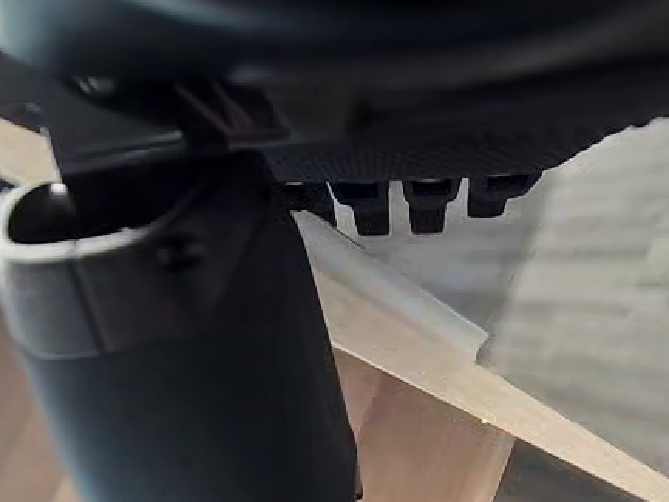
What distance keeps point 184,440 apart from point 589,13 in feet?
0.202

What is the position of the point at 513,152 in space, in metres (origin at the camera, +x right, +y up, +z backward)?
(0.026, 0.014, -0.067)

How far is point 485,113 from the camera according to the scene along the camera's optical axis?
0.055 m

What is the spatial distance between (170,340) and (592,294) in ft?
3.081

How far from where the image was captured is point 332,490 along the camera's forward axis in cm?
6.7

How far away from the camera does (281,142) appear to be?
0.062 meters

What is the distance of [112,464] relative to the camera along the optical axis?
0.054 meters

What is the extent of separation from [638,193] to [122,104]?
104.2cm

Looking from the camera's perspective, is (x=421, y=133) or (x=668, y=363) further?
(x=668, y=363)

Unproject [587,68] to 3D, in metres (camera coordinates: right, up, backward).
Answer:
(0.027, 0.019, -0.049)

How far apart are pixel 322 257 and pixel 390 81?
72 millimetres

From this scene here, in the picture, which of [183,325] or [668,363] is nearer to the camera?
[183,325]

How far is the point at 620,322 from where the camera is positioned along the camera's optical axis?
767 millimetres

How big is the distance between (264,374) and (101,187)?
2.8cm

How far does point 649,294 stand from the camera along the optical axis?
755 mm

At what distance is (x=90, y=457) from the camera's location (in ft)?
0.180

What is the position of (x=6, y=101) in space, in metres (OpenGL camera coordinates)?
(-0.034, 0.015, -0.054)

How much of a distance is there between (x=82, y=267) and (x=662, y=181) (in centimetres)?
105.2

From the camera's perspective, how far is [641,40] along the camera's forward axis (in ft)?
0.153

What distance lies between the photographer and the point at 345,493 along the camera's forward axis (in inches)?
2.78

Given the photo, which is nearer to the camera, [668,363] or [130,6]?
[130,6]
